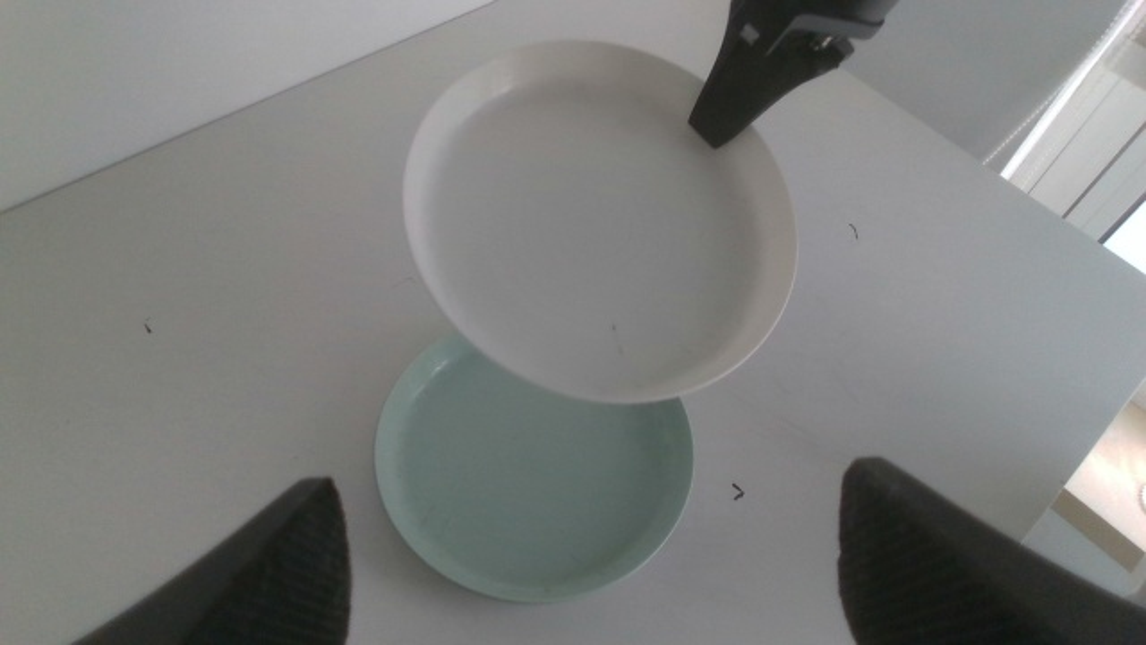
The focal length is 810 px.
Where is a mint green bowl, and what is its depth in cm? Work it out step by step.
Pixel: (534, 481)
Edges: (377, 438), (674, 524)
Size in pixels = √((674 - 377)² + (524 - 438)²) = 309 px
True size ≈ 18.5 cm
Depth = focal length · true size / size in pixels = 810 · 18.5 / 309 = 48.5 cm
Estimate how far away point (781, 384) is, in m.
0.57
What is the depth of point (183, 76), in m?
0.59
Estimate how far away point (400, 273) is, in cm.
60.6
